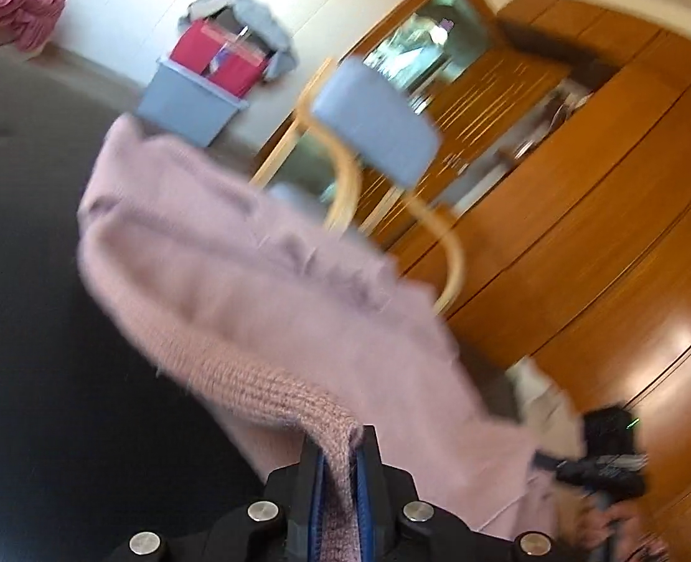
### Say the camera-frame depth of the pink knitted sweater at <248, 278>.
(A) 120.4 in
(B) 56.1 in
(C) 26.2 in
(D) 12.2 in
D

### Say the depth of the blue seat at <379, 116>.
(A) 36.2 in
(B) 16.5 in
A

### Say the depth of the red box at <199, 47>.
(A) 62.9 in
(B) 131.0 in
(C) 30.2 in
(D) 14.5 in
A

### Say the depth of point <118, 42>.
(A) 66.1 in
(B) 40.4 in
A

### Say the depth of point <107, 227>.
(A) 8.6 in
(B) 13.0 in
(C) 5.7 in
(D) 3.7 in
A

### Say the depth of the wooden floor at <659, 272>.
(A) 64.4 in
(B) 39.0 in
B

